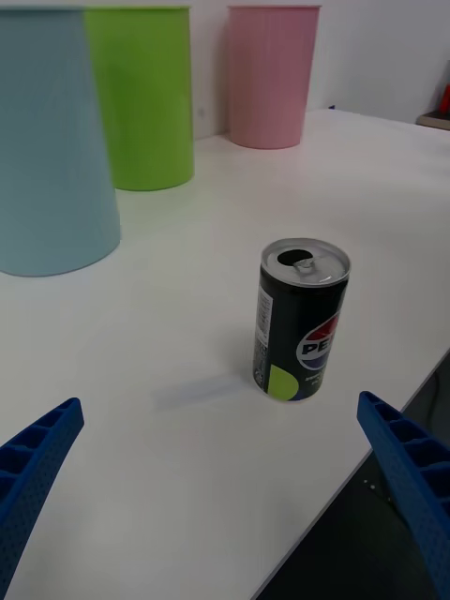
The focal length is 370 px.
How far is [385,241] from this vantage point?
43.7 centimetres

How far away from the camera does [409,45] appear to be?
3.653ft

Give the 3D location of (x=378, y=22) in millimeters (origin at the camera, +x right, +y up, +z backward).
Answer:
(409, 742, -967)

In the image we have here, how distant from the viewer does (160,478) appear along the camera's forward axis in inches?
8.64

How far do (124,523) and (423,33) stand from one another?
1.491 meters

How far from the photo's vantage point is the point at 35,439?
0.124 m

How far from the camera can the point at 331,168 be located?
63.6cm

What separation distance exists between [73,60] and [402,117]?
4.453 feet

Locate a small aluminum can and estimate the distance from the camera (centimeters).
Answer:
(300, 321), 21.4 centimeters

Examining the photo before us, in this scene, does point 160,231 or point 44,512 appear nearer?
point 44,512

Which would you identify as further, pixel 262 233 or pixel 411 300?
pixel 262 233

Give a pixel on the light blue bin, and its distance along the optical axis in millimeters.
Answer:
[48,142], 313 millimeters

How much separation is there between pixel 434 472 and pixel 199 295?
0.274 metres

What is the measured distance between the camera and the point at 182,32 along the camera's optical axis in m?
0.468

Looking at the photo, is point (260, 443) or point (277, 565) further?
point (260, 443)

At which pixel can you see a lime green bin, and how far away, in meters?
(142, 95), 0.477 meters

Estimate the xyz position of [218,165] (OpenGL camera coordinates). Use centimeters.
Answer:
(-0.8, 24.1, -64.9)

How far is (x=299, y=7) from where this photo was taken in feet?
1.912

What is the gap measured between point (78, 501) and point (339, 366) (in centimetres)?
20.1

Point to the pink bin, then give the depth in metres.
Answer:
(272, 74), 0.639 metres

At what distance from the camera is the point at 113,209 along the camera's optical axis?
1.354 feet
